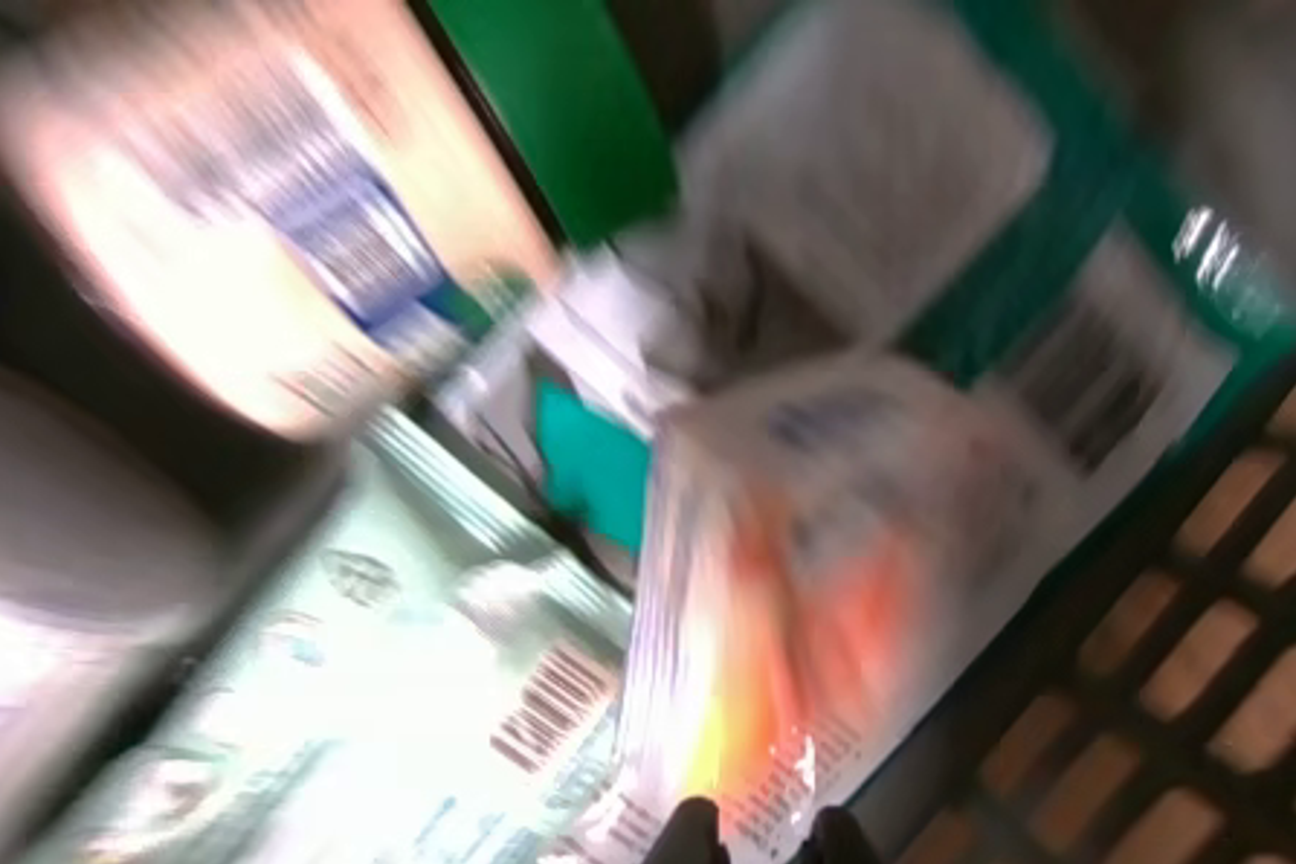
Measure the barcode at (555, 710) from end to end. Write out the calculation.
True size ≈ 2.6 cm
Opposite edges: (519, 767), (589, 658)
Size in pixels = √((589 − 519)² + (767 − 658)²) = 130 px
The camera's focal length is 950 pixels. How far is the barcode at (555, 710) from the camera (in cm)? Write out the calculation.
Distance = focal length × true size ÷ size in pixels = 950 × 2.6 ÷ 130 = 19.0 cm
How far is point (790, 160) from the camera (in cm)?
19.9
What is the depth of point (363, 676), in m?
0.184
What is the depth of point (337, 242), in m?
0.139
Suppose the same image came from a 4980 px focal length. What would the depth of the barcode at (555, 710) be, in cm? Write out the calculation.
Distance = focal length × true size ÷ size in pixels = 4980 × 2.6 ÷ 130 = 99.6 cm
